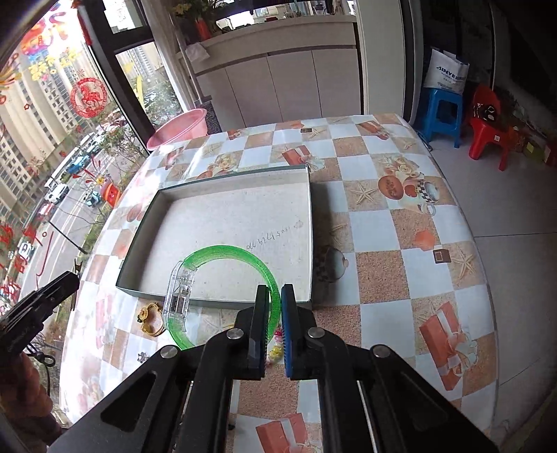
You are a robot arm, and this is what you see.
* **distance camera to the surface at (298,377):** 64 millimeters
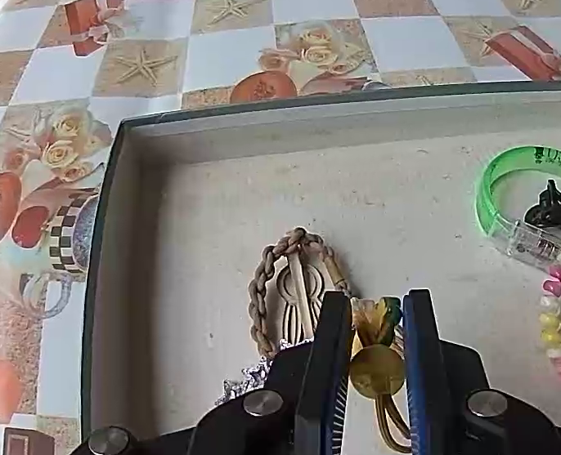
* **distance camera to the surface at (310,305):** 211 millimeters
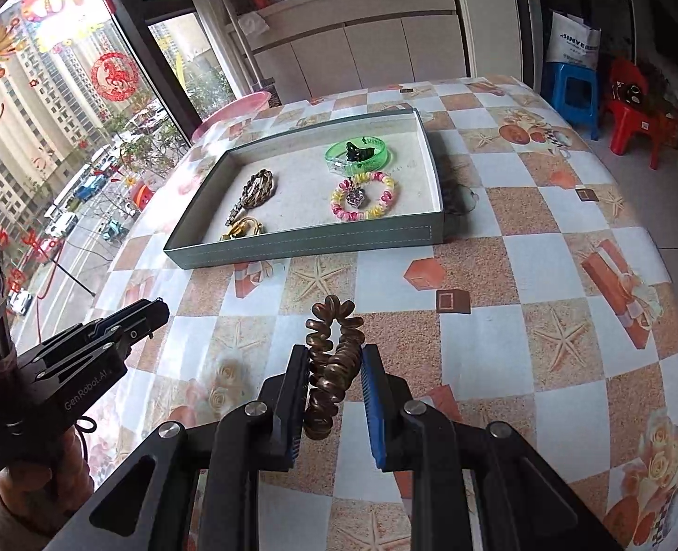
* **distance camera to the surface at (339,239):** 238 millimeters
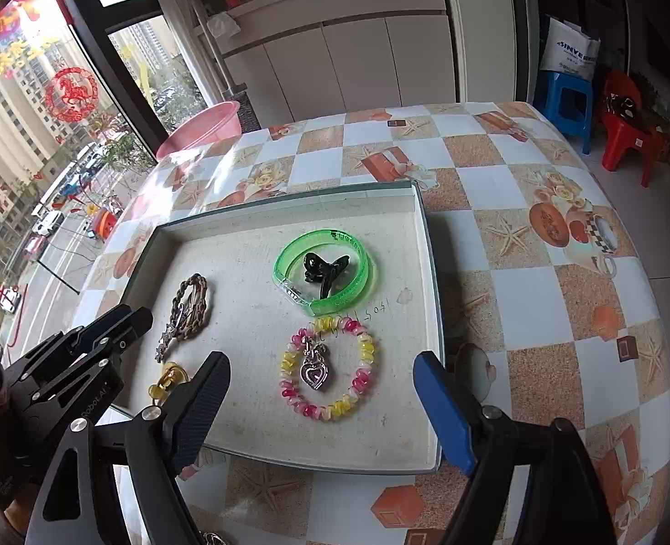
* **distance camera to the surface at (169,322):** 235 millimeters
